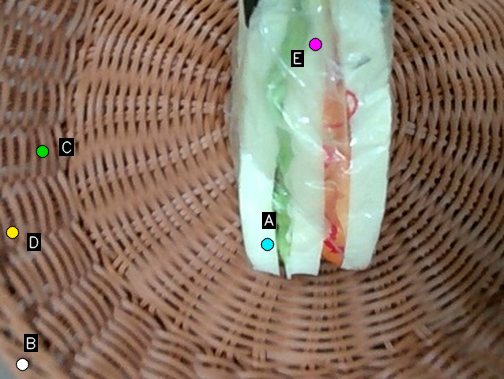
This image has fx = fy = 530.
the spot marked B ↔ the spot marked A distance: 9.5 cm.
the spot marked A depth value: 18.3 cm.
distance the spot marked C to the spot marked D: 3.7 cm.
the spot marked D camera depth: 19.9 cm.
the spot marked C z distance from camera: 21.9 cm.
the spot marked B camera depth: 18.4 cm.
